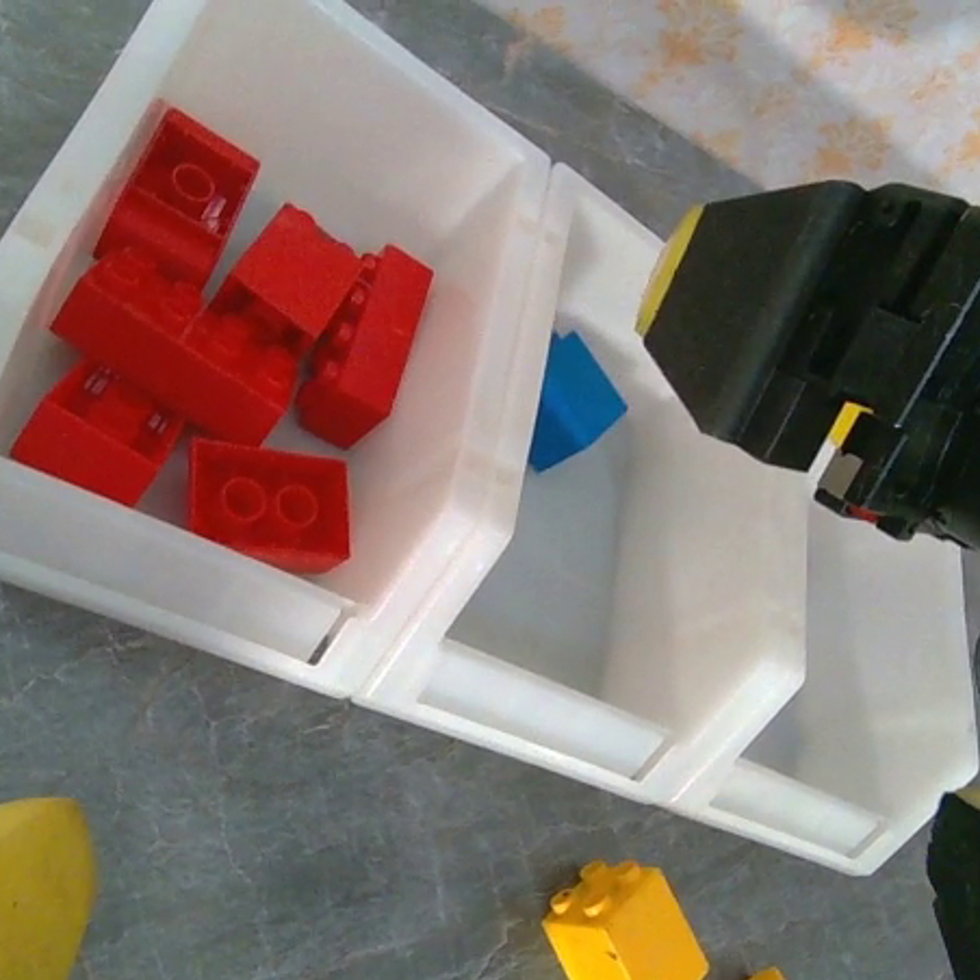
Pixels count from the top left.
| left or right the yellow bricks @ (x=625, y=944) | right |
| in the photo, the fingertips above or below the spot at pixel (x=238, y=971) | above |
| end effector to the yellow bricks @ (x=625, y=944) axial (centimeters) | 11.2 |
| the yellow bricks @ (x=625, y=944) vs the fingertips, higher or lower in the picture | lower |
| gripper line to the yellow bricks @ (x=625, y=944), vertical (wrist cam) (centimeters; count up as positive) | -16.2 |
